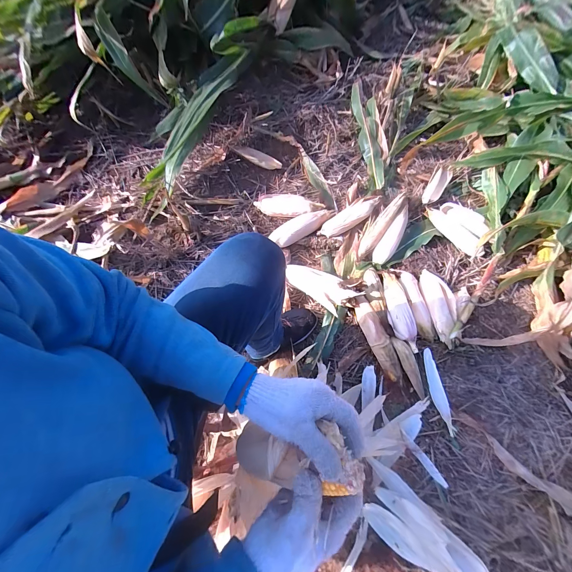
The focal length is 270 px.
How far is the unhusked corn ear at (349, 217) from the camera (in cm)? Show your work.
Edge pixels: (322, 235), (380, 196)
Physical size ≈ 24.8 cm
Size in pixels = √((380 - 322)² + (235 - 196)²) = 70 px
Distance from the camera = focal length × physical size / size in pixels = 270 × 24.8 / 70 = 95.7 cm
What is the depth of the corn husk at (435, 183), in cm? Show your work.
Edge pixels: (447, 167), (424, 204)
Physical size ≈ 16.5 cm
Size in pixels = √((447 - 424)² + (204 - 167)²) = 44 px
Distance from the camera = focal length × physical size / size in pixels = 270 × 16.5 / 44 = 101.2 cm
